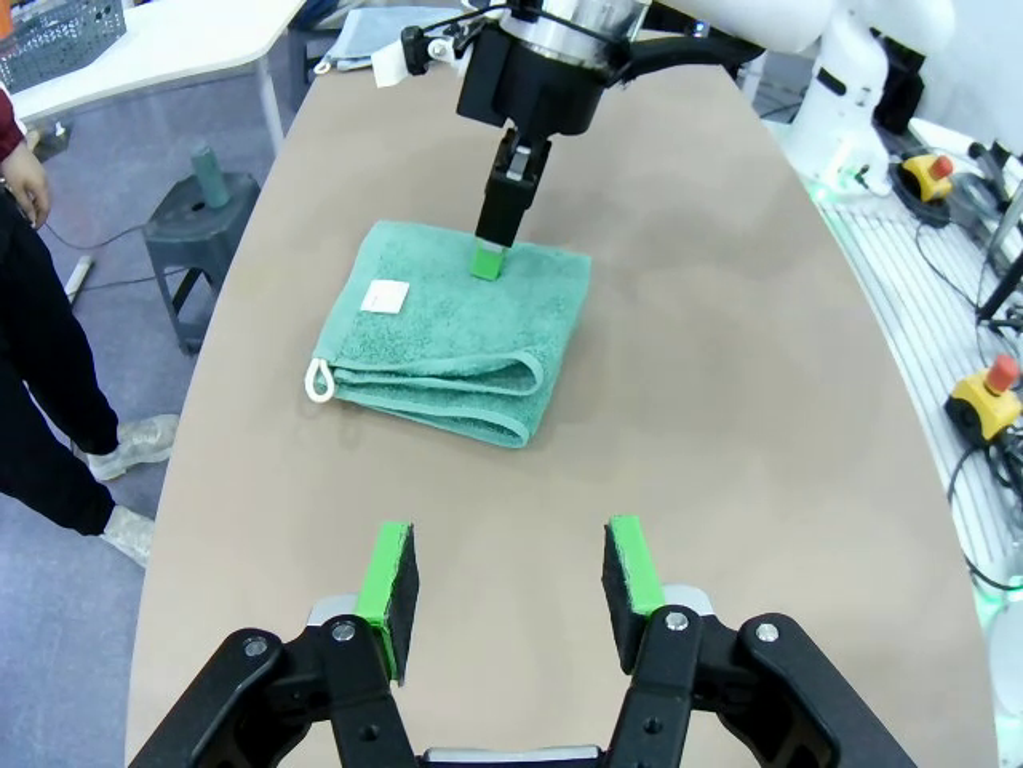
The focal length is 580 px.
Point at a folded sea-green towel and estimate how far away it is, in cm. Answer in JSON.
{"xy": [454, 330], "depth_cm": 42.8}
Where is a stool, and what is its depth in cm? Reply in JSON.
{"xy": [199, 239], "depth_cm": 117.4}
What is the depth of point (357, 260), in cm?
45.3
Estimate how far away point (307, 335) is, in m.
0.434
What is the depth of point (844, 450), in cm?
39.4
